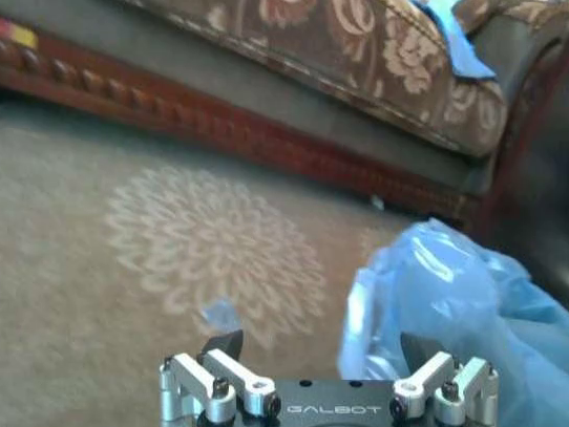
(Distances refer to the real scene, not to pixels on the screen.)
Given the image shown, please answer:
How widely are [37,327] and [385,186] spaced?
91.2cm

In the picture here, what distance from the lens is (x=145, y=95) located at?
2.233 feet

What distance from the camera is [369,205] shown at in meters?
1.23

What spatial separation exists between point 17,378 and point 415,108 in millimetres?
874

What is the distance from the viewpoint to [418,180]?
114.3cm

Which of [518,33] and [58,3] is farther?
[518,33]

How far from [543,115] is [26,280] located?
89.1 centimetres

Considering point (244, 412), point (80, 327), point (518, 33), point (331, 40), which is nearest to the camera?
point (244, 412)

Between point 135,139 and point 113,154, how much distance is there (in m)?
0.10

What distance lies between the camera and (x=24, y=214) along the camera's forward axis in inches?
20.88

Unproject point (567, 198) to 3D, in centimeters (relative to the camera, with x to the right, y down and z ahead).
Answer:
(58.8, -2.3, 66.9)

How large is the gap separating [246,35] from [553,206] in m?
0.67

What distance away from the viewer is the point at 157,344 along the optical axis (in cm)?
46.2

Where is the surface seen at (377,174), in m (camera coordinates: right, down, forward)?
(0.286, -0.090, 1.036)

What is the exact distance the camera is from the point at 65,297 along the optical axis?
0.46 m

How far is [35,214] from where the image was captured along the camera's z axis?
539 mm

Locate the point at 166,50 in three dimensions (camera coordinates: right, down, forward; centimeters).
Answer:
(-22.5, -23.4, 67.7)

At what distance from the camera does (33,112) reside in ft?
2.39

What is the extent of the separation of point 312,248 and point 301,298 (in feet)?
0.59

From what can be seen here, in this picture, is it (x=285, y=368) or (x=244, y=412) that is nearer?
(x=244, y=412)

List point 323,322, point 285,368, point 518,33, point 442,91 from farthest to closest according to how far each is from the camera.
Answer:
point 518,33, point 442,91, point 323,322, point 285,368

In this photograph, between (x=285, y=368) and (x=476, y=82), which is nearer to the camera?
(x=285, y=368)

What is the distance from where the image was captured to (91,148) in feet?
2.39
